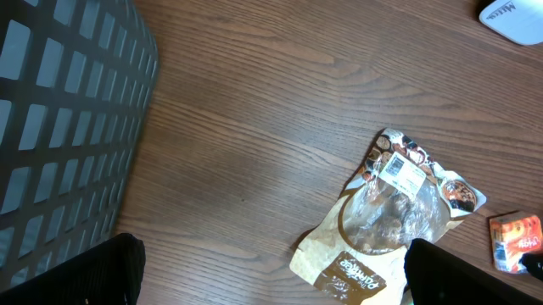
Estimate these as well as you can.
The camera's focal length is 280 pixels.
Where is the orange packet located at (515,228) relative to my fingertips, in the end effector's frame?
32.2 centimeters to the right, 17.6 centimeters down, 21.1 centimeters forward
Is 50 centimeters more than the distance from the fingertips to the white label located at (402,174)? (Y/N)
Y
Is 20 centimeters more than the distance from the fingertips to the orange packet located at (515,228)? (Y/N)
N
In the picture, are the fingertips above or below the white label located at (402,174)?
below
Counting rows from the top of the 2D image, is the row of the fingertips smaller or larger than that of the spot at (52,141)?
larger
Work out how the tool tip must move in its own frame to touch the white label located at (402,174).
16.3 centimeters to the right, 10.4 centimeters down, 22.8 centimeters forward
